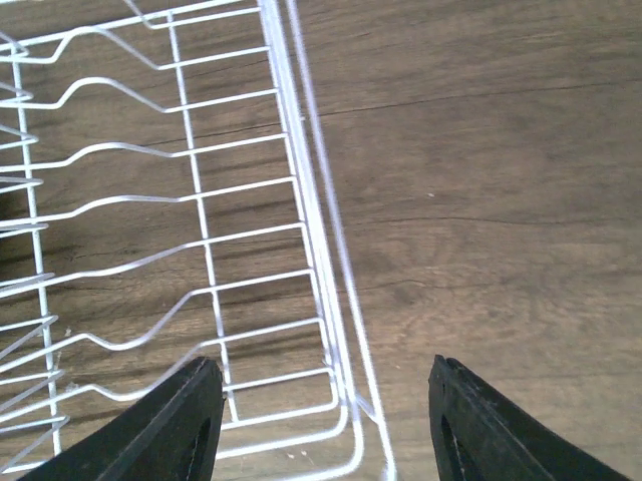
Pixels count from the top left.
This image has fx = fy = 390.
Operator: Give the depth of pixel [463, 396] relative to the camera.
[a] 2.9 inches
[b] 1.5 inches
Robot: a
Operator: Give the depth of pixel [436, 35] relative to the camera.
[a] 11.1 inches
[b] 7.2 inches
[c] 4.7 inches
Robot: a
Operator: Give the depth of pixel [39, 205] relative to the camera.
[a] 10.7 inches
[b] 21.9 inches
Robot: a
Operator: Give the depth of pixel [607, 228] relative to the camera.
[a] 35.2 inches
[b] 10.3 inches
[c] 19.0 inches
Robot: b
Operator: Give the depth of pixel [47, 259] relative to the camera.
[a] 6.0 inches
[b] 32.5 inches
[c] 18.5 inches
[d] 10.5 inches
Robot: d
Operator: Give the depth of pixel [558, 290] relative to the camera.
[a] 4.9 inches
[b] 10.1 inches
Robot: b
